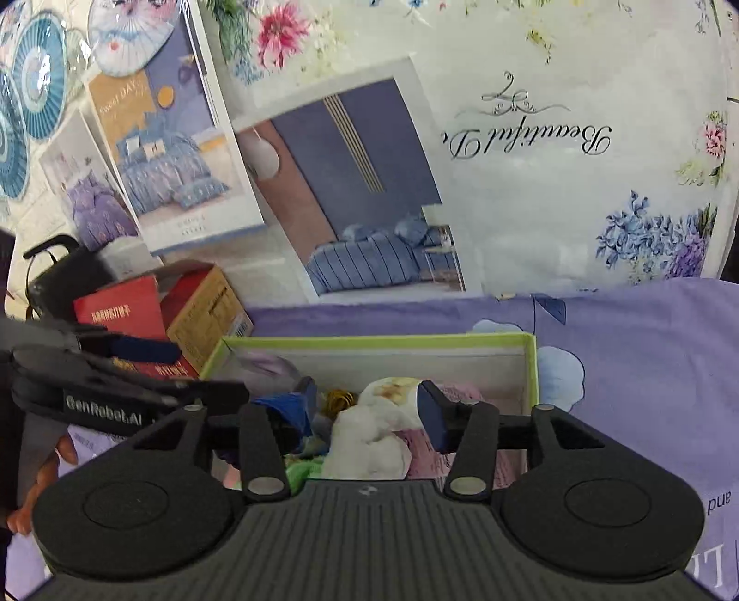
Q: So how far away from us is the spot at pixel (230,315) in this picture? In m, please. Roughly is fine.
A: 0.42 metres
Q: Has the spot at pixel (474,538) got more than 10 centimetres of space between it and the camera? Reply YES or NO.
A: NO
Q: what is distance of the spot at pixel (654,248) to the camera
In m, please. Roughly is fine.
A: 0.25 metres
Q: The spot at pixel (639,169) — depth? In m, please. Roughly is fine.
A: 0.22 metres
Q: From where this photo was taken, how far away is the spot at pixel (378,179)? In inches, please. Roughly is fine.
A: 11 inches
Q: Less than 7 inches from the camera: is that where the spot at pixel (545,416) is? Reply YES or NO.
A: YES
